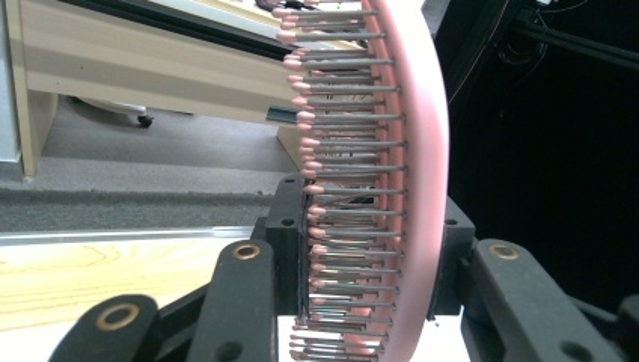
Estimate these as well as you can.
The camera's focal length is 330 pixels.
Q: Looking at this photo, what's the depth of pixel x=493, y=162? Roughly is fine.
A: 1.37 metres.
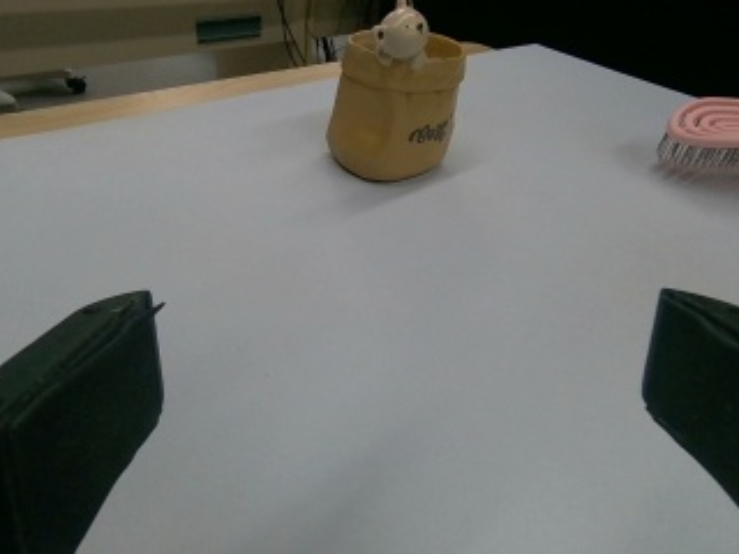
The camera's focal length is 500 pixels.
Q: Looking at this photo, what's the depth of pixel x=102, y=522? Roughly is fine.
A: 0.14 metres.
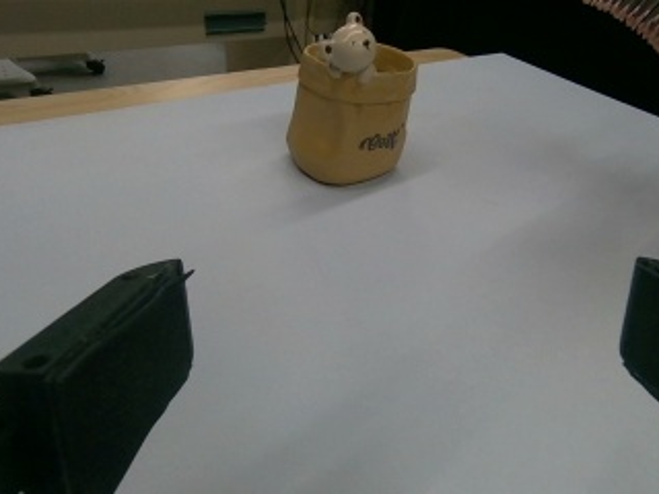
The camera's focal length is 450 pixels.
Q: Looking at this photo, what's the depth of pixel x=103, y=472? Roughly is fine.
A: 0.07 metres.
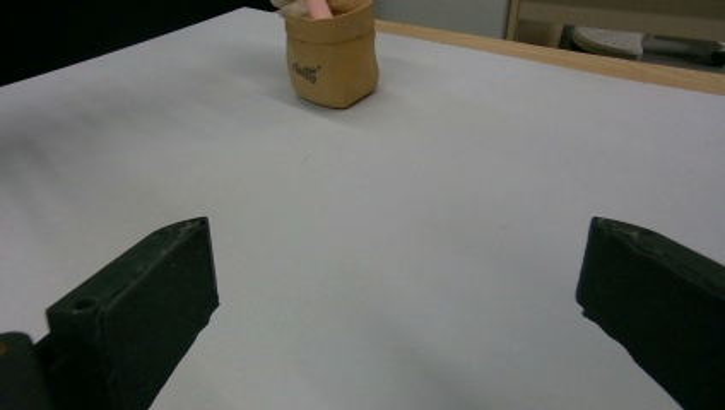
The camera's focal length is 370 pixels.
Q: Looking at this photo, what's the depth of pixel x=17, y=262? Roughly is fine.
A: 0.22 metres.
